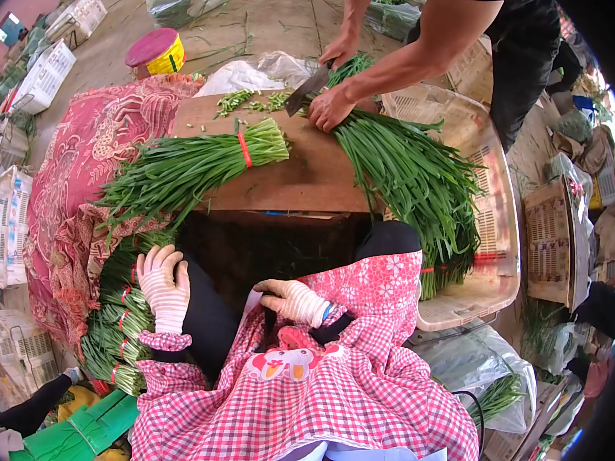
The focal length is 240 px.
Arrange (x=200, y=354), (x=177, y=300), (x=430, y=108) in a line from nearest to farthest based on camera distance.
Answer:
1. (x=177, y=300)
2. (x=200, y=354)
3. (x=430, y=108)

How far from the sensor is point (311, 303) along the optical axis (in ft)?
1.341

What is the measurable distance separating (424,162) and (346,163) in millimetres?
202

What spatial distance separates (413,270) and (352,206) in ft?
0.763

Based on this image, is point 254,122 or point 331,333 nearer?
point 331,333

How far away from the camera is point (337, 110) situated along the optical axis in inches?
19.24

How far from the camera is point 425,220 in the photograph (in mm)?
475

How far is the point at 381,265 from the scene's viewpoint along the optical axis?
0.414 metres

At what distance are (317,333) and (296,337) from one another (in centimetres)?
3.9

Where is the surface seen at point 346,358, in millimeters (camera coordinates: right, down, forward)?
(62, 184, 305)

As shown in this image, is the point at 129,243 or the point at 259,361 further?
the point at 129,243

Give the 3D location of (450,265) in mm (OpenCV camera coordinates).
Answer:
(567, 133, 799)

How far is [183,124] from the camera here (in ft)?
1.895

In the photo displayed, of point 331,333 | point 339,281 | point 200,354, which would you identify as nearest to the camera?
point 331,333

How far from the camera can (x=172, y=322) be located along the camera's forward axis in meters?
0.339

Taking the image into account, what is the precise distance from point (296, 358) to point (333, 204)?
1.218 ft

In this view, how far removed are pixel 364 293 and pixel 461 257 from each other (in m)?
0.612

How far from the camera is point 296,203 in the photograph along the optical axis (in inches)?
22.46

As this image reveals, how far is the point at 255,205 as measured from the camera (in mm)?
558

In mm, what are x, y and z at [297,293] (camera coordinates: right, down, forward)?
(-17, 114, 417)

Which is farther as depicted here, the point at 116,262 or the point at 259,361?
the point at 116,262

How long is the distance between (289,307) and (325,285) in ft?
0.808

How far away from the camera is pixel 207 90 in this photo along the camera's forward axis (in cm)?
72.4
